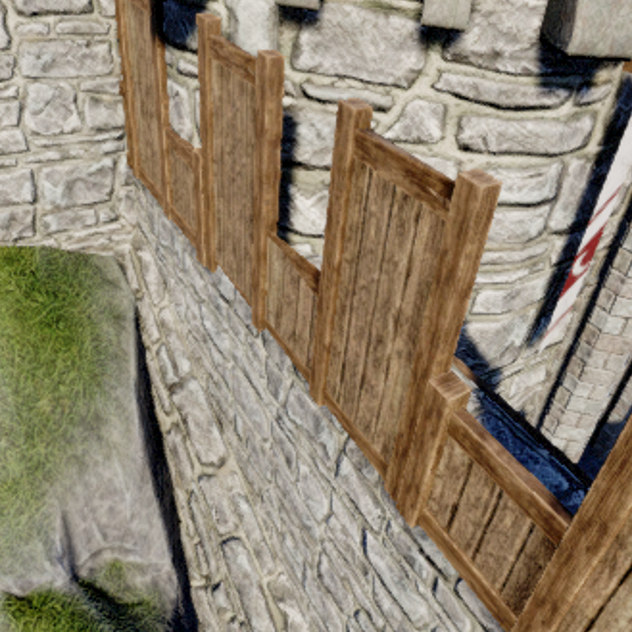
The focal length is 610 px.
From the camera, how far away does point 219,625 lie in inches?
302

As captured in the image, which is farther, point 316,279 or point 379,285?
point 316,279

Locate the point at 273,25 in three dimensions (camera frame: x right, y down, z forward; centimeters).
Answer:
(-32, -224, 465)

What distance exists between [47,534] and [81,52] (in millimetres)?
5066

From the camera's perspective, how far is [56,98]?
649cm

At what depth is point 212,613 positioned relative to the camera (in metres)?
7.87

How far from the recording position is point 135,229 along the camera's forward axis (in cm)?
789

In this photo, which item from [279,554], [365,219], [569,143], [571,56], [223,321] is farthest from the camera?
[279,554]

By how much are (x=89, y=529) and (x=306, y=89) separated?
535 cm

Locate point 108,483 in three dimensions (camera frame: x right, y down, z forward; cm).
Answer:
(-238, 191, 717)

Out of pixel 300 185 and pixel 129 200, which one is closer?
pixel 300 185

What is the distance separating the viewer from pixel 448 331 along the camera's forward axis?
3.05 m

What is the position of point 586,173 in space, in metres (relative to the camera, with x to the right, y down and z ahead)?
(2.40, -1.27, 5.39)

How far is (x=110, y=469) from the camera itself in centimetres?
718

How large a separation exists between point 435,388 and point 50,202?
5649 mm

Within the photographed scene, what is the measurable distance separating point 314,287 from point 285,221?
5.61 feet

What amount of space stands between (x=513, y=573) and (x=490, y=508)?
341 millimetres

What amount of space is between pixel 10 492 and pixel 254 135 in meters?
4.71

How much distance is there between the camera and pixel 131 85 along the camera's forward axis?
6397mm

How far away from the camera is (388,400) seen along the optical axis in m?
3.74

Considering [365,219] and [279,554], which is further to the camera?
[279,554]

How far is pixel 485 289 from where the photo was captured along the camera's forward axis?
18.9 ft

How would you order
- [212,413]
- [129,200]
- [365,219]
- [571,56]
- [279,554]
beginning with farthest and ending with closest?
1. [129,200]
2. [212,413]
3. [279,554]
4. [571,56]
5. [365,219]
